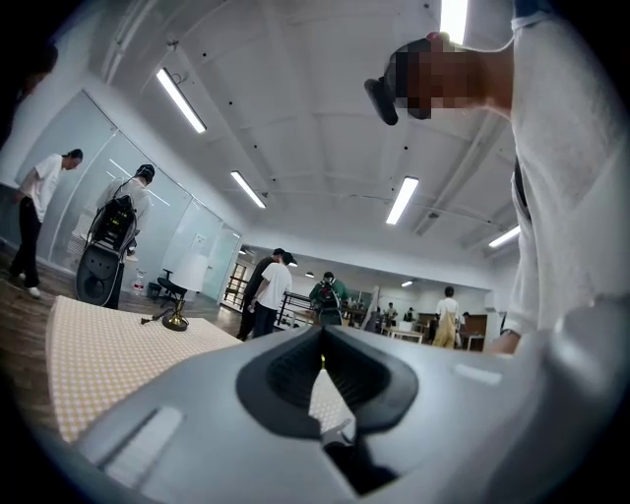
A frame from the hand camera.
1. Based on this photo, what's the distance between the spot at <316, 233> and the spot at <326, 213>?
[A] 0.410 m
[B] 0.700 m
[B] 0.700 m
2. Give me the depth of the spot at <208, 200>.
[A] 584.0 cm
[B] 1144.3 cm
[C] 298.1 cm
[C] 298.1 cm
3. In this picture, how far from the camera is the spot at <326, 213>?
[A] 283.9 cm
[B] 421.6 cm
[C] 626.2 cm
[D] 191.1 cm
[B] 421.6 cm
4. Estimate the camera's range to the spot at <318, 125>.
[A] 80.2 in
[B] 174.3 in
[A] 80.2 in
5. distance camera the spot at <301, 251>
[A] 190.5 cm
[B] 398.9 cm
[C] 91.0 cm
[B] 398.9 cm
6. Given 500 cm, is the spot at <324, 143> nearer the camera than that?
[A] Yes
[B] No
[A] Yes
